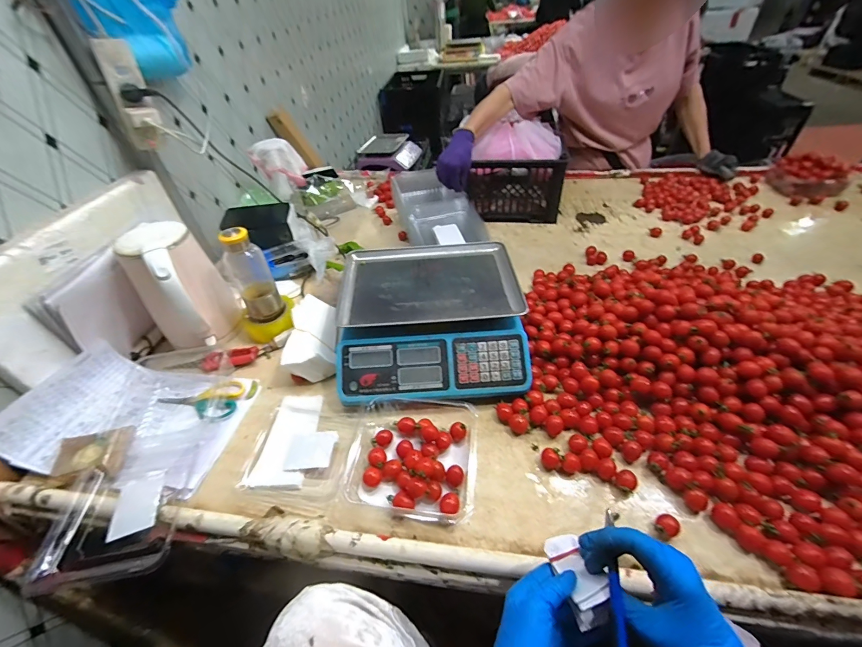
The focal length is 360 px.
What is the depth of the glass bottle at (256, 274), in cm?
71.6
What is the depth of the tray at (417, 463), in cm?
54.0
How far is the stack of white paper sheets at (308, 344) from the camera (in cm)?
71.0
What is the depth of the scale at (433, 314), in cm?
70.2
